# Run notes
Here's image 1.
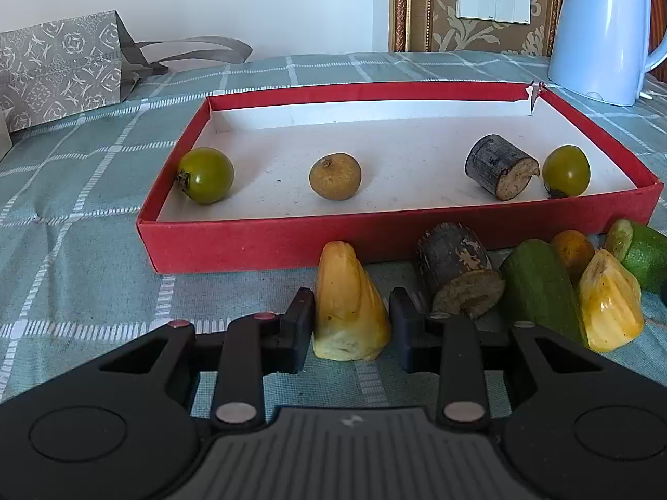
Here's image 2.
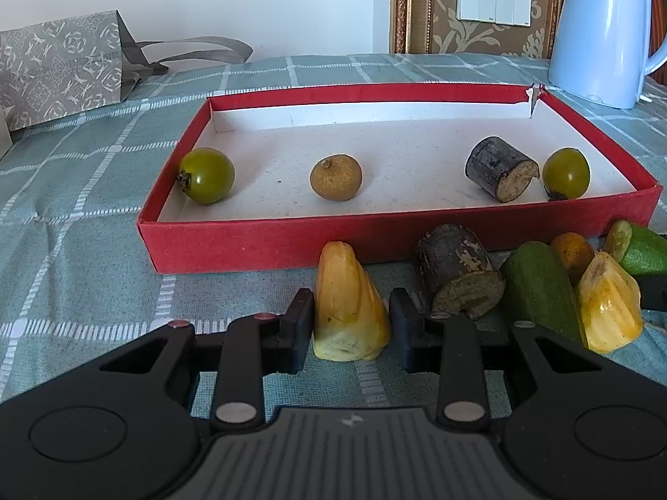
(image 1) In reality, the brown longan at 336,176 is 3 cm wide.
